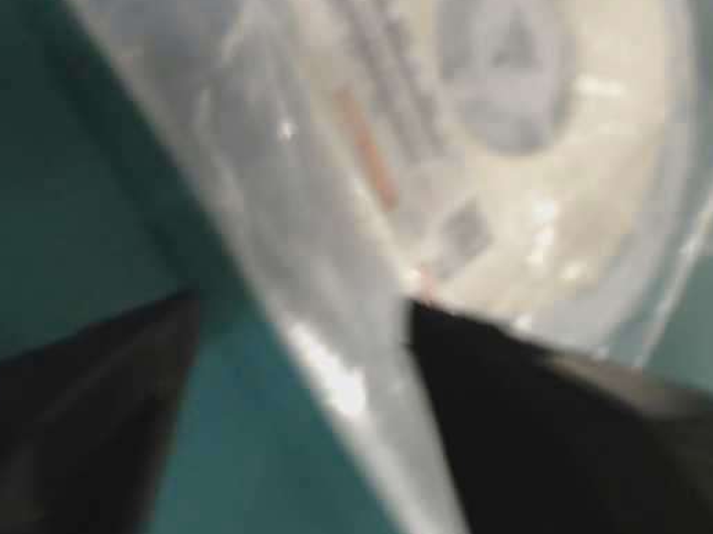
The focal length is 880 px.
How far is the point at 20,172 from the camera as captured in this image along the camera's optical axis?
15.0 centimetres

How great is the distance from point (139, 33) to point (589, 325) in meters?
0.14

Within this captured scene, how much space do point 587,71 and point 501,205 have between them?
4.7cm

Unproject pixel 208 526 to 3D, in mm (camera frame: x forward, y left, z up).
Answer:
(177, 30, -52)

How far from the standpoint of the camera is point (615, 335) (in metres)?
0.25

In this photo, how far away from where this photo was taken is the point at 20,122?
5.91 inches

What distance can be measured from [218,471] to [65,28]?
0.293 feet

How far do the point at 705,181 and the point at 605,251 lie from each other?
0.173ft

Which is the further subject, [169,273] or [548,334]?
[548,334]

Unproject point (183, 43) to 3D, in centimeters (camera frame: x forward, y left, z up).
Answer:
(16.5, 3.3, 4.2)

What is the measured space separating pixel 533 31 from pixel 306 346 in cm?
10.0

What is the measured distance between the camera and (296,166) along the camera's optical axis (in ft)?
0.60

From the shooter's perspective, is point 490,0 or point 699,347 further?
point 699,347

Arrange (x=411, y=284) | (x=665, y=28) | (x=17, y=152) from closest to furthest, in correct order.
(x=17, y=152) → (x=411, y=284) → (x=665, y=28)

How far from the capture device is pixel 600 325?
0.25 metres

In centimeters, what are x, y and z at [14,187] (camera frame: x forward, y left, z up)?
(15.0, 5.9, 1.4)

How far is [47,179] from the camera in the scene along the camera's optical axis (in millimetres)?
153

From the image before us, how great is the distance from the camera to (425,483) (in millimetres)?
210

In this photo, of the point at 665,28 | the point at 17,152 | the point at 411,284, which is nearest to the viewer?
the point at 17,152

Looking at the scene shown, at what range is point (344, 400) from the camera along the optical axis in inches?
7.67

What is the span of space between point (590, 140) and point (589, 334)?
53mm

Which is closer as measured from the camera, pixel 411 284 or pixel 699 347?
pixel 411 284

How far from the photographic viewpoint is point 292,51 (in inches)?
7.14
